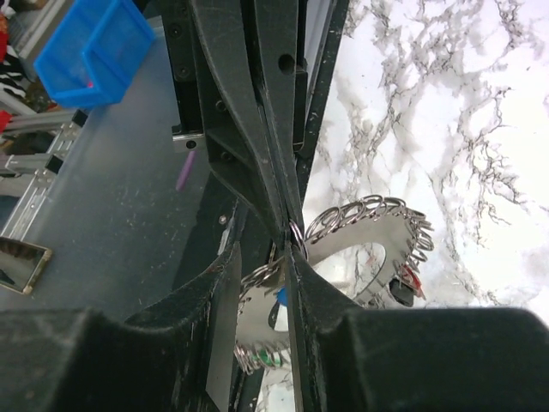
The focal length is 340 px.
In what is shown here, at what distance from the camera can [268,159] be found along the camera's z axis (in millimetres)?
145

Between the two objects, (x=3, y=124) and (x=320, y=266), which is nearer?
(x=320, y=266)

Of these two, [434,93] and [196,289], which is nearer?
[196,289]

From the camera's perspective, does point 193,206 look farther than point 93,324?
Yes

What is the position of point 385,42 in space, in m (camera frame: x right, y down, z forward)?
(0.158, -0.241, 0.486)

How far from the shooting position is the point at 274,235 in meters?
0.15

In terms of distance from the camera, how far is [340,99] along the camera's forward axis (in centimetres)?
47.1

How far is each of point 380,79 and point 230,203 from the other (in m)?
0.27

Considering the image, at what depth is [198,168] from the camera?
518 mm

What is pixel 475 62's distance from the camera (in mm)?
414

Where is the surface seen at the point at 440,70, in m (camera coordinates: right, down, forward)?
(0.210, -0.176, 0.428)

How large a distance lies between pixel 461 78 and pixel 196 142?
0.37 meters

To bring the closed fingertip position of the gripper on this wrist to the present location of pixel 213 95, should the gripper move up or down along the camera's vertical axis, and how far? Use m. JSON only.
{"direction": "up", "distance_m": 0.076}

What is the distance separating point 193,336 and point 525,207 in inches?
14.27

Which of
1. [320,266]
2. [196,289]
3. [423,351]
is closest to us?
[423,351]

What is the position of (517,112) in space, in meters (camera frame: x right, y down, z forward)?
(0.265, -0.104, 0.365)

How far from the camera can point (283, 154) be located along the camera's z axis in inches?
5.78

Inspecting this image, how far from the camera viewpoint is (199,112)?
192 millimetres

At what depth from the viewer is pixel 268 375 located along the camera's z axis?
1.132 ft

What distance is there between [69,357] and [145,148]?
61.0 cm

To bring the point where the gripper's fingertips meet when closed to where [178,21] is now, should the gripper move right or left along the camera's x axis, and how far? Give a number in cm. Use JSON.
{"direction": "left", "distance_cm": 3.8}

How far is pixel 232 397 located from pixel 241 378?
0.02 metres

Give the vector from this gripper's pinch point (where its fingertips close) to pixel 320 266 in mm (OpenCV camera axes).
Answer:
(55, 46, 228)

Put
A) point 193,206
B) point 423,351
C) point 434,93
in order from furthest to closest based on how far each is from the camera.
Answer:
point 193,206, point 434,93, point 423,351

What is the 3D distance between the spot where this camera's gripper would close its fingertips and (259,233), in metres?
0.28

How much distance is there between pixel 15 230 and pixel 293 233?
0.71 metres

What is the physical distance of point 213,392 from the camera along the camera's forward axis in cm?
8.4
